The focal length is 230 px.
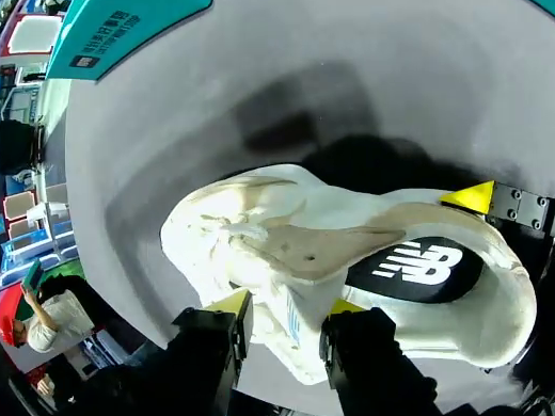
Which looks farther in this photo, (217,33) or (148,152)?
(148,152)

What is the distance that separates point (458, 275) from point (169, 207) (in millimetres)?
302

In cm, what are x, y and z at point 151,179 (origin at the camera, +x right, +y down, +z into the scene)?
(-17.2, -3.8, 27.0)

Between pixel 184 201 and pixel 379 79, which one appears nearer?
pixel 379 79

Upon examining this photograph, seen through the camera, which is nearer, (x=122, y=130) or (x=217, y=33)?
(x=217, y=33)

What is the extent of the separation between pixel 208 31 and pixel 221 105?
0.104m

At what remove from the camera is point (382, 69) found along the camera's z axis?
0.454ft

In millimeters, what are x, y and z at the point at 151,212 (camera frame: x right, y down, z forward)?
(-179, 6, 285)

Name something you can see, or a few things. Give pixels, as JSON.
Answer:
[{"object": "tongue", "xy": [313, 251]}]

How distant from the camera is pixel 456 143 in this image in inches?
5.01

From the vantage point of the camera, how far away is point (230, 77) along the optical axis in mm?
193

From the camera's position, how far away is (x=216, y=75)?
0.650 ft

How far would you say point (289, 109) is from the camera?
177mm

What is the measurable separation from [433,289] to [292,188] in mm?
120

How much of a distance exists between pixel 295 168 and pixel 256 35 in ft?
0.460

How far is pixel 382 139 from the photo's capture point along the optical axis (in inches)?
6.01

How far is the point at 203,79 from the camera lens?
205 mm

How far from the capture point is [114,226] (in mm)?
353
